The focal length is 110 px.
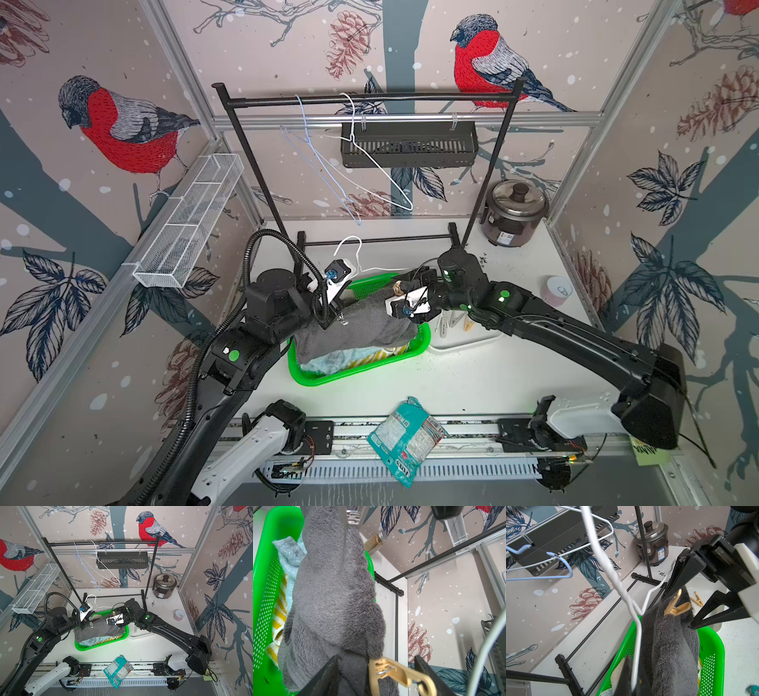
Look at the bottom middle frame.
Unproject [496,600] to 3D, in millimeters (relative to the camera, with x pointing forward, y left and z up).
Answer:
(467, -496, 2)

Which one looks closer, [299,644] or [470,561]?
[299,644]

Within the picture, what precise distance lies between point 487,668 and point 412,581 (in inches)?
22.18

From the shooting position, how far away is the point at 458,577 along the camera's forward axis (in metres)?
0.60

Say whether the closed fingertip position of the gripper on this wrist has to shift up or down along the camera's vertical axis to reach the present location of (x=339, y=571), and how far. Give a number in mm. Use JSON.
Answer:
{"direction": "up", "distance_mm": 79}

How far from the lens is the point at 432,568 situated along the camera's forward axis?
72.5 cm

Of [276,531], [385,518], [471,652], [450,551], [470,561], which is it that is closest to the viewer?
[276,531]

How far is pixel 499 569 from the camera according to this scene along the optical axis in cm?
49.3

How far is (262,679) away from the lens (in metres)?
0.18

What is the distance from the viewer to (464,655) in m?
0.48

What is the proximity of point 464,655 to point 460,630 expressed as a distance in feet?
0.34

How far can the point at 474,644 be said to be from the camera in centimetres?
46.6

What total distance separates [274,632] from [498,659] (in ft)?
2.15

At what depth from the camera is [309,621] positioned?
0.11 m

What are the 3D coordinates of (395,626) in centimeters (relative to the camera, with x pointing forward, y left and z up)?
(55.7, -8.1, -12.2)

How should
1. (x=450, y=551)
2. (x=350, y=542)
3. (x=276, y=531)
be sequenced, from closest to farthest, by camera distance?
(x=350, y=542) < (x=276, y=531) < (x=450, y=551)

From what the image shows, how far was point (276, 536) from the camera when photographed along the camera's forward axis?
0.20 meters

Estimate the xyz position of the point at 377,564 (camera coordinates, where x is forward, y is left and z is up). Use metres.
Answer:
(0.569, 0.009, 0.183)

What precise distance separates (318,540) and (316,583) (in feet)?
0.15

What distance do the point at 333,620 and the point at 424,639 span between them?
2.016ft

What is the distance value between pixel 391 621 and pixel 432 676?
0.48m

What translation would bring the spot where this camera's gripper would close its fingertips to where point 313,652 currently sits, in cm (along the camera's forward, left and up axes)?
(2.1, 7.2, -0.3)

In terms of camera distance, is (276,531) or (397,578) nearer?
(276,531)

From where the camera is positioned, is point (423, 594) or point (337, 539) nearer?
point (337, 539)

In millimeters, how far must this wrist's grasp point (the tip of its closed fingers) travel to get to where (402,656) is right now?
518

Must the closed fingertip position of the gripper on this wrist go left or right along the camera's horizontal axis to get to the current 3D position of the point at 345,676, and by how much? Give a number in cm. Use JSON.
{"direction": "left", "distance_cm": 2.8}

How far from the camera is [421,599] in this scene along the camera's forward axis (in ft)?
2.32
